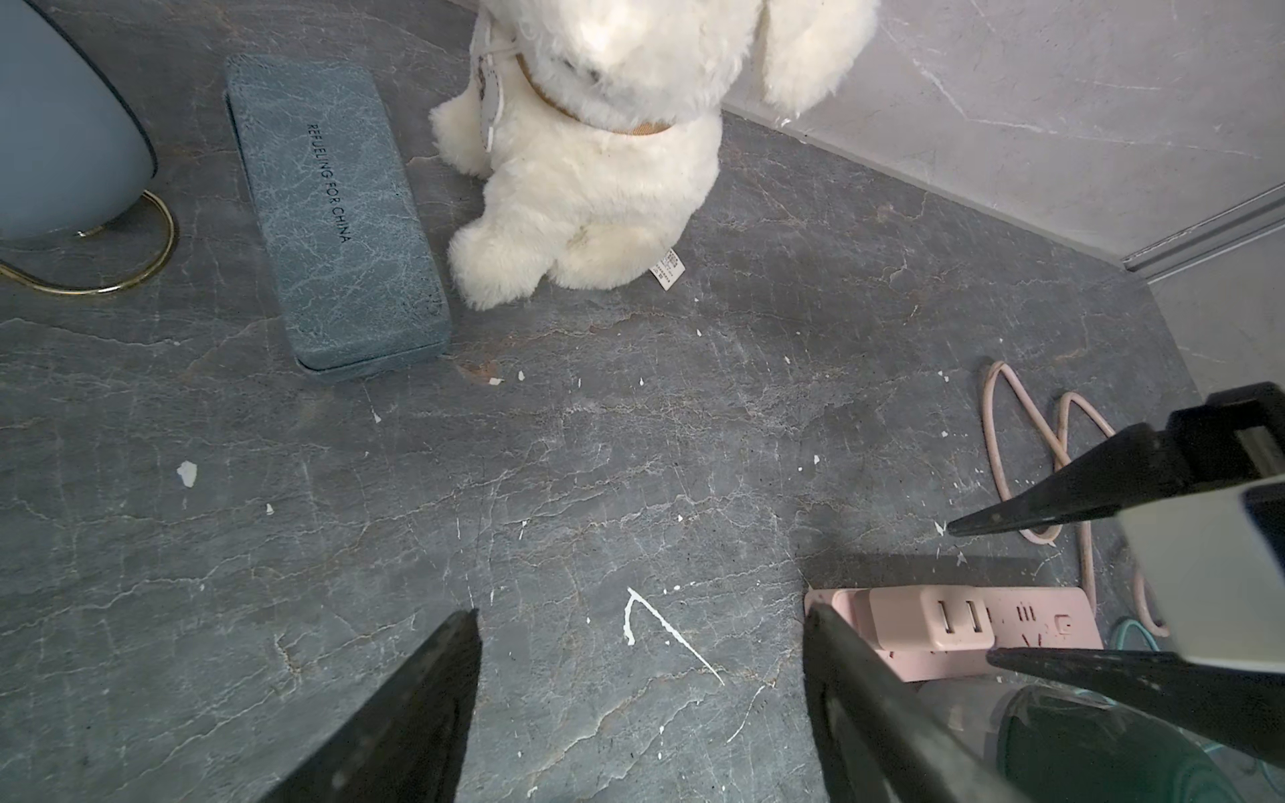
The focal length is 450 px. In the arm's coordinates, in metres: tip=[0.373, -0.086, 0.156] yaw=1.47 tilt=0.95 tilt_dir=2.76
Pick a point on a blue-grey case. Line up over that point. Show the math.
Blue-grey case: pixel (333, 216)
Going straight down, the gripper lands at: (534, 619)
Gap right in the picture ≈ -0.116 m
Gap up in the picture ≈ 0.163 m
Picture right, in the arm's axes = (cos(yaw), sin(yaw)) = (cos(1.47), sin(1.47)) = (0.101, 0.995)
Picture up, in the arm's axes = (-sin(yaw), cos(yaw)) = (-0.995, 0.101)
Move = gap right · picture right + gap up · picture up = -0.116 · (0.101, 0.995) + 0.163 · (-0.995, 0.101) = (-0.174, -0.099) m
Goal = tip + move = (0.373, -0.086) + (-0.174, -0.099) = (0.199, -0.185) m
Distance to move = √((-0.174)² + (-0.099)²) = 0.200 m
Already lined up (within 0.02 m)? 0.200 ≥ 0.02, so no
